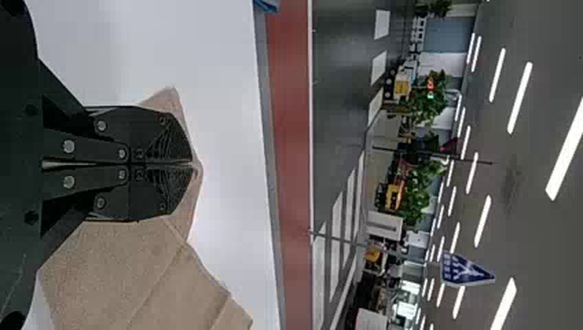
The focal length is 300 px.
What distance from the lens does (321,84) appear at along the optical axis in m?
3.41

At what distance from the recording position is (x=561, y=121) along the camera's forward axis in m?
3.58

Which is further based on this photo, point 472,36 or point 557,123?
point 472,36

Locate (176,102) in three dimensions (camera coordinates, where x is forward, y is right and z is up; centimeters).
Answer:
(41.5, -16.1, 8.6)

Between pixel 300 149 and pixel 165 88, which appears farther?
pixel 300 149

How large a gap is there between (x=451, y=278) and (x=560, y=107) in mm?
2665

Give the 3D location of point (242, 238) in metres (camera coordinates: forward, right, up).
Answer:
(0.639, -0.105, -0.161)

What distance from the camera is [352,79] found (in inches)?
192.11

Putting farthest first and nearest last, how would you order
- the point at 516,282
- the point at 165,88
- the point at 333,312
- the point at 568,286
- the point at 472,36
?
the point at 472,36 → the point at 333,312 → the point at 516,282 → the point at 568,286 → the point at 165,88

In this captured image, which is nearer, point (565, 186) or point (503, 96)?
point (565, 186)

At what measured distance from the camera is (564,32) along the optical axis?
3.94m

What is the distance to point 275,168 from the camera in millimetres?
2611

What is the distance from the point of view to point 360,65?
5310 mm

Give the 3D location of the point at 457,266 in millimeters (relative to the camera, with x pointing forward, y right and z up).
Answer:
(3094, 1733, -1072)

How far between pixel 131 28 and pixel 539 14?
685.6cm

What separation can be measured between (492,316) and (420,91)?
6.35 m

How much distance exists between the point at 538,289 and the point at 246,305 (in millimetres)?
4247

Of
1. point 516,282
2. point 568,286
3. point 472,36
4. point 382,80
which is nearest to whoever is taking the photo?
point 568,286

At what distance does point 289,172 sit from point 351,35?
8.659 feet

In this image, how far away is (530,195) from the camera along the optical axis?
415.7 centimetres

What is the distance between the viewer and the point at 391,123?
926.7 cm

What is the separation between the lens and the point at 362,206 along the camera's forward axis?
296.20 inches

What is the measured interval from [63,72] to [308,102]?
2.94 meters
